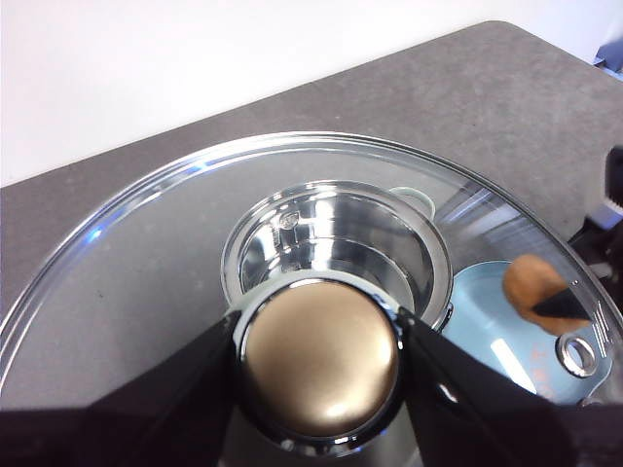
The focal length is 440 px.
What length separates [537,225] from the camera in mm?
218

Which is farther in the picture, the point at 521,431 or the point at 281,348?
the point at 281,348

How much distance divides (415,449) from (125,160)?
0.76m

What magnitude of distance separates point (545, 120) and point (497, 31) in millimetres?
378

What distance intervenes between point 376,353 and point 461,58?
105.3 centimetres

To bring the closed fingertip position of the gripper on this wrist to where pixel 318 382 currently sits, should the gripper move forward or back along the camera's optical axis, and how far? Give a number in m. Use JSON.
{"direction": "back", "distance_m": 0.033}

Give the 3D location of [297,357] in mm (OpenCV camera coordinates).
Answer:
(-5, 29, 102)

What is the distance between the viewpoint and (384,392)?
4.01 inches

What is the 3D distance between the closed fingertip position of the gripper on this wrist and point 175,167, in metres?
0.12

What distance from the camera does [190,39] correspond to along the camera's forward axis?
0.73 metres

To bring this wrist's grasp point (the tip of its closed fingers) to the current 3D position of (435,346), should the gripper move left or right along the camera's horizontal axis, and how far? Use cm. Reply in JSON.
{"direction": "right", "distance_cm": 2.7}

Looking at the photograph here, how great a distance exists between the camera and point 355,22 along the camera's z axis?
2.996 ft

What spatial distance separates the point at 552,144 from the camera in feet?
2.62

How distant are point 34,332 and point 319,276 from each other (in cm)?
14.0

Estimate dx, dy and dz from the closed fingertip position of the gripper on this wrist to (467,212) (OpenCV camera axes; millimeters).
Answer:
(79, -38, 101)

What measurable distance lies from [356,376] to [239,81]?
2.721 feet

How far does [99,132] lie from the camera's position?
0.75 meters

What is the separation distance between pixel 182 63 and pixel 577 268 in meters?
0.72

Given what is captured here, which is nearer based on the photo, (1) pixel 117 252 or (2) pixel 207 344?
(2) pixel 207 344

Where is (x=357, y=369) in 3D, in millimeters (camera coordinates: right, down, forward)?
(9, 31, 102)

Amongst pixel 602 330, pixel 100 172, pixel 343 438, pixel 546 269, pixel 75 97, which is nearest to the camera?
pixel 343 438

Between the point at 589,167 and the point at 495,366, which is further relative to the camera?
the point at 589,167

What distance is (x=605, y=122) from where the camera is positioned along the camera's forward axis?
0.84 metres

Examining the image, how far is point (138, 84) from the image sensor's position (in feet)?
2.40

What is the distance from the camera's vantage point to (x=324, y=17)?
860 mm

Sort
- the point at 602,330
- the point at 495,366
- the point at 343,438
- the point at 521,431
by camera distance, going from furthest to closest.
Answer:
1. the point at 495,366
2. the point at 602,330
3. the point at 343,438
4. the point at 521,431

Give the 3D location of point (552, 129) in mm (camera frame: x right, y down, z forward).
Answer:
(436, -195, 829)
